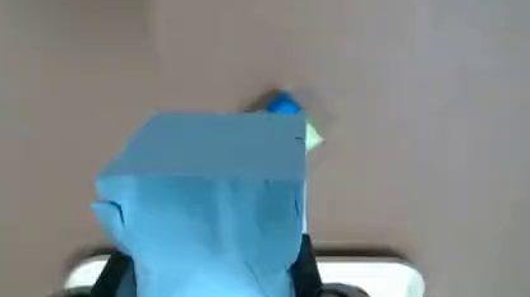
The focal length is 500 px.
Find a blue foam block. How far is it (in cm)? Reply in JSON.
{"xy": [199, 198], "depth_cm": 12.8}
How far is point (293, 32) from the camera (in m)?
0.339
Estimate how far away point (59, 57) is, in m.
0.345
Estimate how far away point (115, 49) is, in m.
0.343
